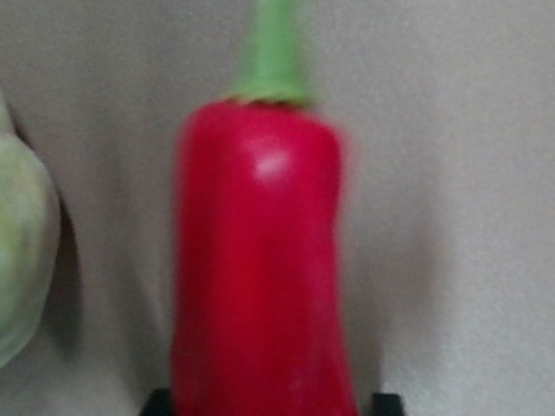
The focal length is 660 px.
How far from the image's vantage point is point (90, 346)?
15.8 cm

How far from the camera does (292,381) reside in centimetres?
13.3

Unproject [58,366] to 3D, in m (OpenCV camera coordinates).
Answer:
(-0.052, 0.038, 0.159)

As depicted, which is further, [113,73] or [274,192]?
[113,73]

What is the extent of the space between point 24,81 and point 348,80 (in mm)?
73

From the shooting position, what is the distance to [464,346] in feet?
0.522

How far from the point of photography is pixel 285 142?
127mm

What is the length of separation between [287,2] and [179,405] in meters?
0.092

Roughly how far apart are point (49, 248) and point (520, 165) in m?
0.107

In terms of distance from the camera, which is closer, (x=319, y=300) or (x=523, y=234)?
(x=319, y=300)

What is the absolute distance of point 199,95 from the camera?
0.150 meters

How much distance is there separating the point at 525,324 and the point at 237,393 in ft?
0.244

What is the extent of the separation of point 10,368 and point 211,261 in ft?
0.207

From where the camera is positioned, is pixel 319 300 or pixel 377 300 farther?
pixel 377 300

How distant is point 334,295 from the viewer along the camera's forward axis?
13.9 centimetres

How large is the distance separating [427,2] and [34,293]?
0.104m

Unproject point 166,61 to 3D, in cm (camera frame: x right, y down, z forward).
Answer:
(-2.5, -3.3, 14.9)

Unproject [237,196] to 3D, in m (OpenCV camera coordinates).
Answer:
(-0.008, -0.002, 0.128)

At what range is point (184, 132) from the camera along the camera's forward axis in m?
0.150

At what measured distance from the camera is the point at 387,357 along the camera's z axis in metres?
0.159

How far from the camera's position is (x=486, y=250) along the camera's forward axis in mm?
156
